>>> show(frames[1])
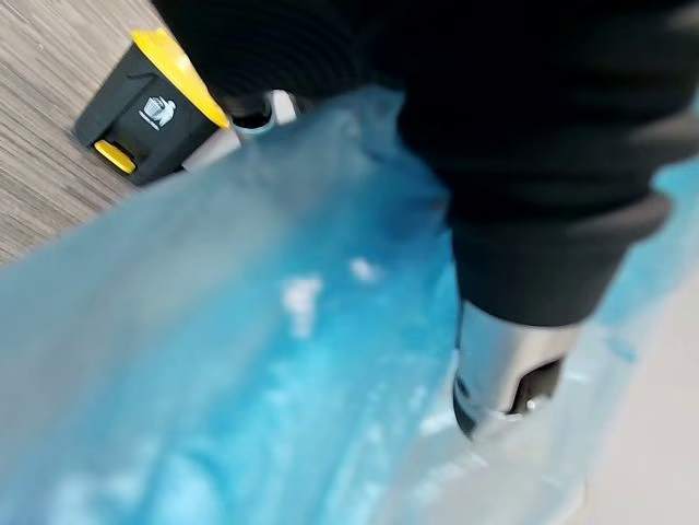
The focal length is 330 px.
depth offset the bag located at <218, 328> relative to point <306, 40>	6.5 centimetres
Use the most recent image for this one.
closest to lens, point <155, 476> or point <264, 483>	Point <155, 476>
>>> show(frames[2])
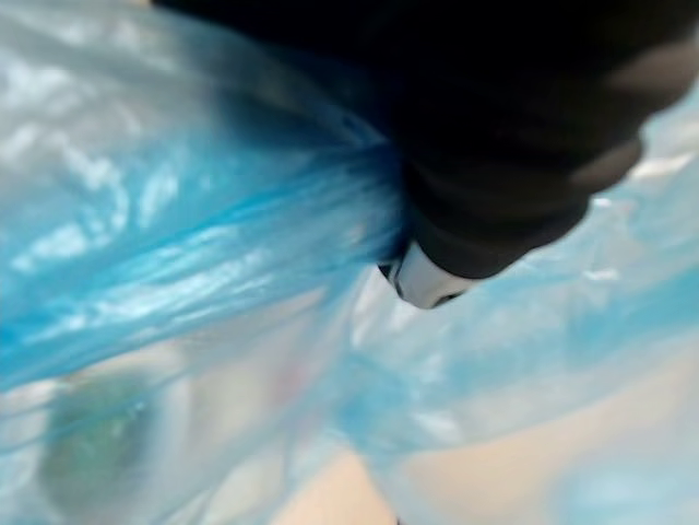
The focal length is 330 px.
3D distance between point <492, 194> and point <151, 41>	7.7 centimetres
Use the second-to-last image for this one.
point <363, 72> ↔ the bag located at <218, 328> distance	11.3 centimetres
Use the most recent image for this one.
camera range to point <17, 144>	6.2 centimetres
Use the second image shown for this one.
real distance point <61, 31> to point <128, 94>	1.4 centimetres
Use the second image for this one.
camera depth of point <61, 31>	6.1 centimetres
